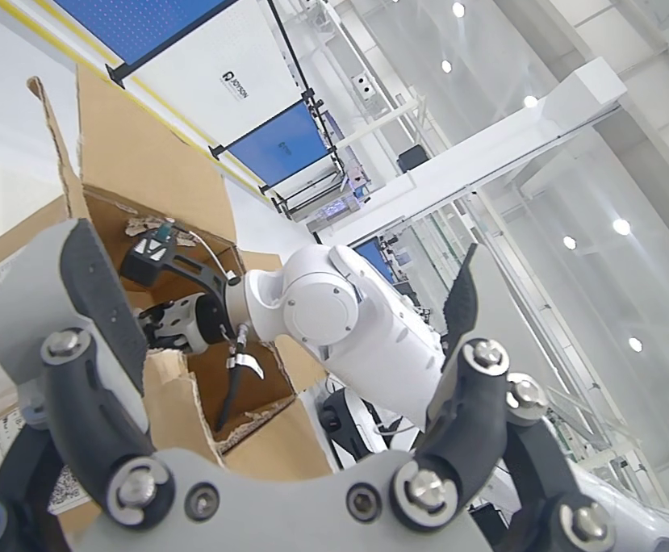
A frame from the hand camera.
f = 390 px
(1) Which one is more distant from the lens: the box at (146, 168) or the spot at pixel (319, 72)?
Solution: The spot at pixel (319, 72).
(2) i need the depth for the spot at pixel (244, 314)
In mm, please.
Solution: ~386 millimetres.
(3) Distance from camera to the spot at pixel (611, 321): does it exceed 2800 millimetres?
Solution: Yes.
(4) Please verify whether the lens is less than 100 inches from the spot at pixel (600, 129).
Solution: No.
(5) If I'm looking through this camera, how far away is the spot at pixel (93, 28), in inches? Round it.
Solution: ~72 inches.
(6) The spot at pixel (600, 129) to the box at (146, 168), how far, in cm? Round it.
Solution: ~707 centimetres.
